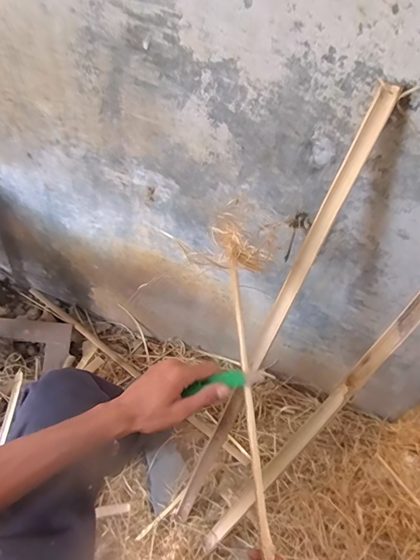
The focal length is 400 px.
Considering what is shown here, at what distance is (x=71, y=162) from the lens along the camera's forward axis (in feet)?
2.70

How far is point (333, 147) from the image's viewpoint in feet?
2.05

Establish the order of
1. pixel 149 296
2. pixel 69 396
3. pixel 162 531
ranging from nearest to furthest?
pixel 69 396 < pixel 162 531 < pixel 149 296

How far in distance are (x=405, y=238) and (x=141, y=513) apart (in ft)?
2.56

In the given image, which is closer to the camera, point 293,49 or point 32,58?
point 293,49

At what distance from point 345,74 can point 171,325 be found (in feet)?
2.42

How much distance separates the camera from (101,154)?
0.78 meters

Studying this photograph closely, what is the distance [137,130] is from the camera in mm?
723

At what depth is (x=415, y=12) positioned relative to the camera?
49.8 cm

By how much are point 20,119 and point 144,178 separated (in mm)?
267

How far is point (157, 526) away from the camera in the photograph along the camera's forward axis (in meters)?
0.82

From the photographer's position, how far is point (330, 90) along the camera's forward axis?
1.897ft

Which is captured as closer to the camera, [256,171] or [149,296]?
[256,171]

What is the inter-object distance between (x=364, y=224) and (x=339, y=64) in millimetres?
243

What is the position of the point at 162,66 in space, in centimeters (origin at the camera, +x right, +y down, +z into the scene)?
(-7.4, -30.8, 63.1)

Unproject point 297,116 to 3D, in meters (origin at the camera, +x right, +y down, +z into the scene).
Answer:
(0.122, -0.226, 0.613)

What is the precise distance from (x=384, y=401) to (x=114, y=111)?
0.87 meters

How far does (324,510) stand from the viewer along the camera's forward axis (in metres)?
0.84

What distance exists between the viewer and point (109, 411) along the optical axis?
46.7 centimetres

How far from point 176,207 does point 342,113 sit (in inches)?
13.16

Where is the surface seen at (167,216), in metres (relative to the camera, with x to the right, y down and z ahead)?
(-0.088, -0.122, 0.825)

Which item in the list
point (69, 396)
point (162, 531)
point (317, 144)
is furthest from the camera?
point (162, 531)

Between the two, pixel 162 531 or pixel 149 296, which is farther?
pixel 149 296
